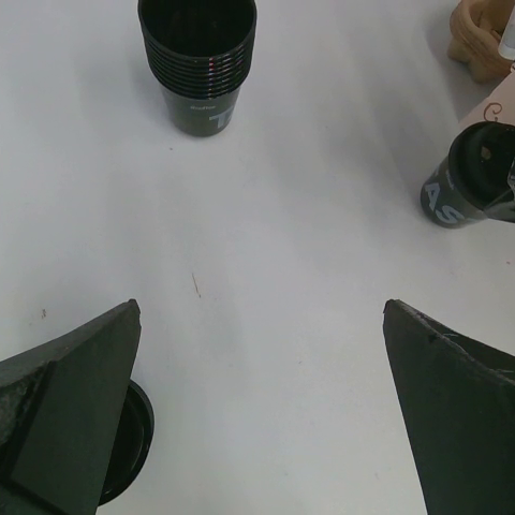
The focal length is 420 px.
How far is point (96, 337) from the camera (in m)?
0.111
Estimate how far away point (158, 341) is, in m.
0.387
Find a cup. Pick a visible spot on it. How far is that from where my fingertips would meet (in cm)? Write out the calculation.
Where the fingertips would meet: pixel (259, 310), depth: about 14.9 cm
Cup: pixel (197, 40), depth: about 36.5 cm
Ahead = object depth - fingertip depth = 36.5 - 14.9 = 21.6 cm
Right of the fingertips: about -5.7 cm
Down from the fingertips: about -21.1 cm
Straight-line distance = sqrt(ahead^2 + right^2 + down^2) = sqrt(21.6^2 + (-5.7)^2 + (-21.1)^2) = 30.7 cm
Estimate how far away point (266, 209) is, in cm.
42.9
